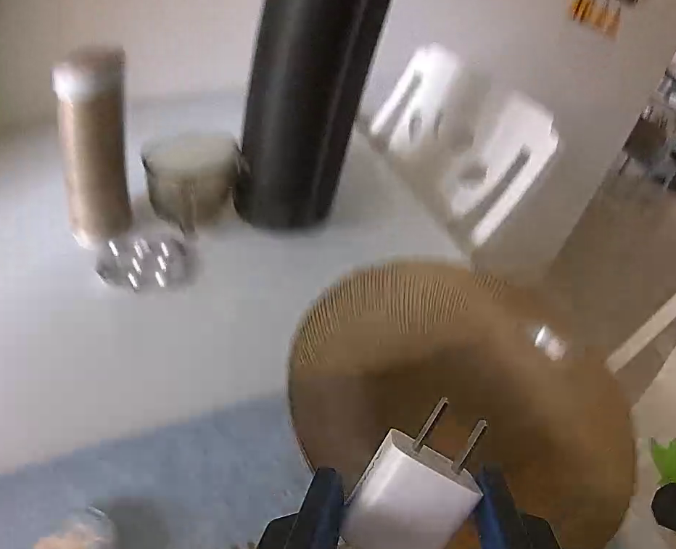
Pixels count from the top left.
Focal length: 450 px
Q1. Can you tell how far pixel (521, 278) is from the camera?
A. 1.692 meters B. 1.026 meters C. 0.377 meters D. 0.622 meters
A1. A

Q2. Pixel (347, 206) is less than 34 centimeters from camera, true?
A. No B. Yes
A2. A

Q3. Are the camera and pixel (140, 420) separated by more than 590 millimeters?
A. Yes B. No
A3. B

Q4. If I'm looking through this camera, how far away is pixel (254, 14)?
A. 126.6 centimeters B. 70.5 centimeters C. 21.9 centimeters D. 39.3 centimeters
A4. B

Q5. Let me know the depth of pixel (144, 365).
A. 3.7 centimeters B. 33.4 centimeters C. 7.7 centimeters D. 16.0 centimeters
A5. B

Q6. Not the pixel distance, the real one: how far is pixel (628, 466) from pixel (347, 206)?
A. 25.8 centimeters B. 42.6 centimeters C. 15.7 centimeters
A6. B

